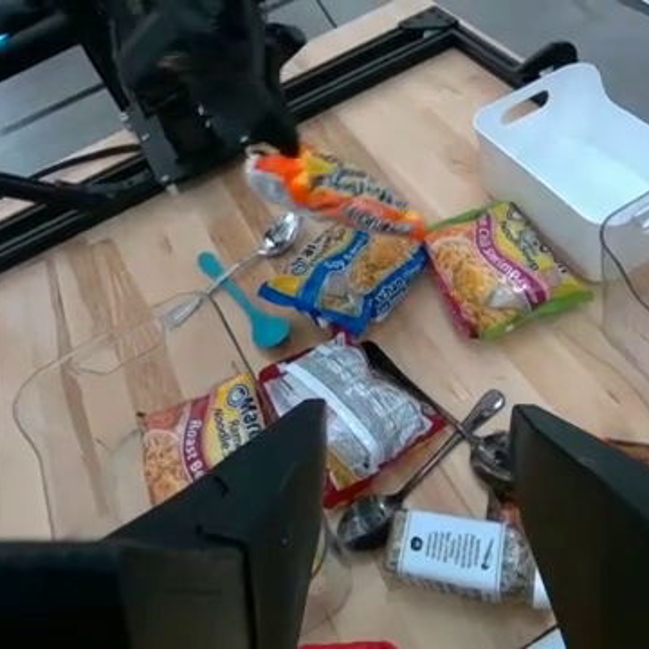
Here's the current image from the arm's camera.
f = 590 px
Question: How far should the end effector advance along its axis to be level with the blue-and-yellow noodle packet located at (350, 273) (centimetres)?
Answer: 40.9 centimetres

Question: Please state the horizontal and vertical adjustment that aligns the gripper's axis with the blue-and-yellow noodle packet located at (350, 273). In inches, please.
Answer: 1.1 inches to the left, 3.2 inches down

